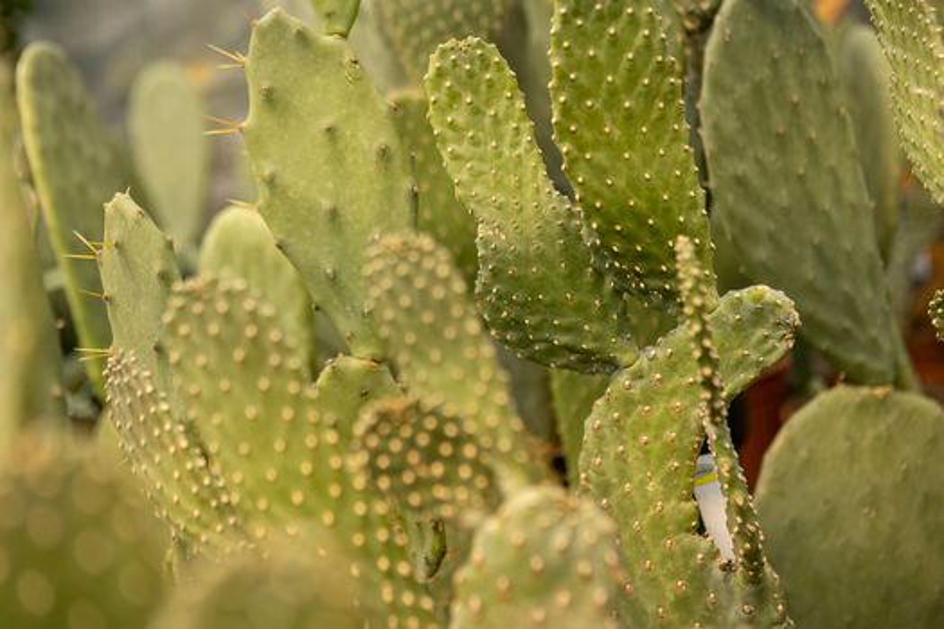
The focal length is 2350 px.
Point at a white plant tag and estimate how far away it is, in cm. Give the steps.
Location: (712, 505)
Edge pixels: (700, 457), (727, 559)
Size in pixels = √((727 - 700)² + (559 - 457)²) = 106 px
Physical size ≈ 6.0 cm
Depth = focal length · physical size / size in pixels = 2350 · 6.0 / 106 = 133.0 cm
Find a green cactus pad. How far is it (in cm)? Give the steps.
Location: (322, 164)
Edge pixels: (283, 13), (369, 354)
Size in pixels = √((369 - 283)² + (354 - 13)²) = 352 px
Physical size ≈ 19.9 cm
Depth = focal length · physical size / size in pixels = 2350 · 19.9 / 352 = 132.9 cm
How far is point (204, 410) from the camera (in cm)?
119.9
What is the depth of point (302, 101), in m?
1.336
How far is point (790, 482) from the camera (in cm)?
147.4
